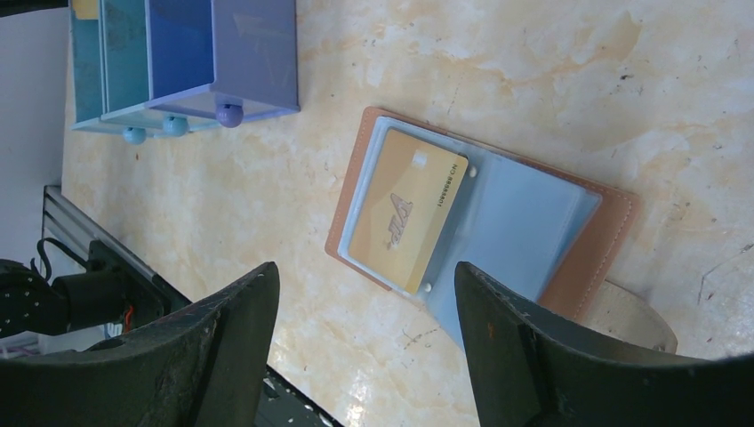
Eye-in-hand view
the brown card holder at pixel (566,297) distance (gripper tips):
108 millimeters
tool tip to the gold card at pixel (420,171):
89 millimeters
